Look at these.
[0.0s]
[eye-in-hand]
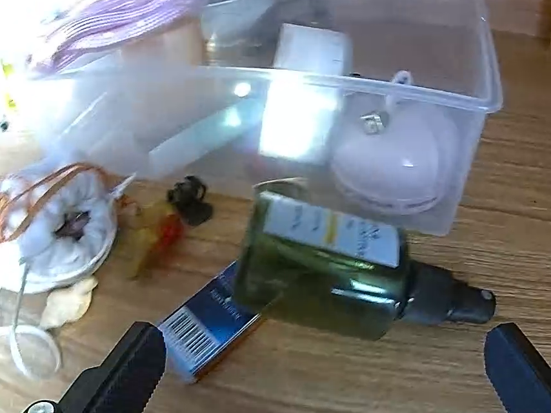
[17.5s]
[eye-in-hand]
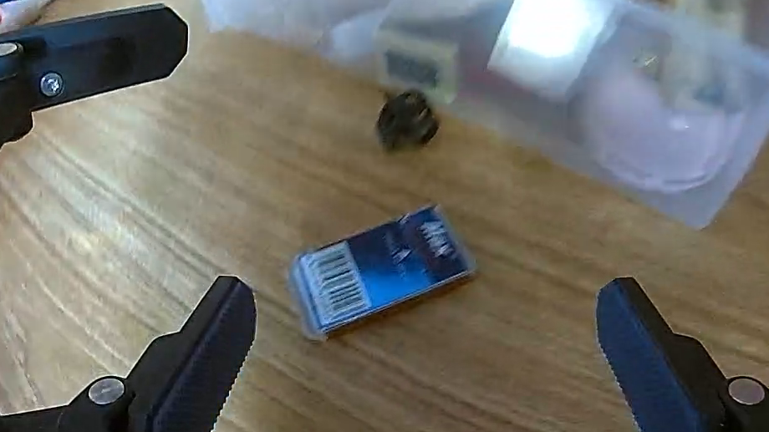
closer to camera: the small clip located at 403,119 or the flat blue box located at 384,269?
flat blue box
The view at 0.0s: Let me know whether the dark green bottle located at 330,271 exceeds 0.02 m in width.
yes
